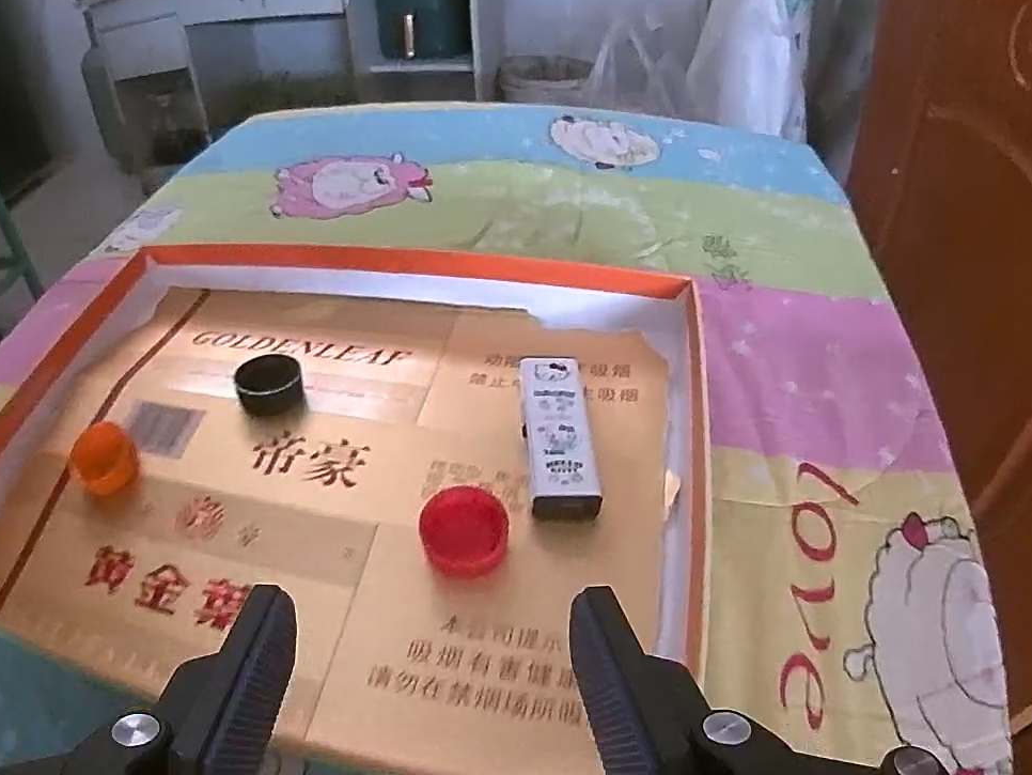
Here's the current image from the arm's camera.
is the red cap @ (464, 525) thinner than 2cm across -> No
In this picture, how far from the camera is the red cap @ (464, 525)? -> 22.4cm
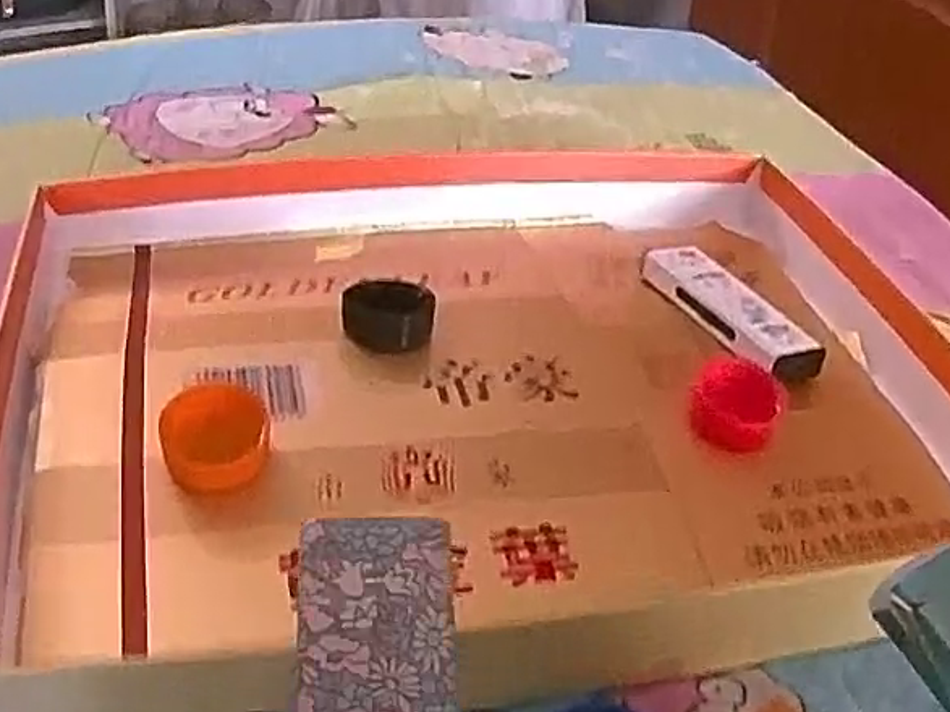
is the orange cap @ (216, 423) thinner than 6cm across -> Yes
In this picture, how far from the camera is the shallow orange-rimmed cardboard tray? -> 24.1cm
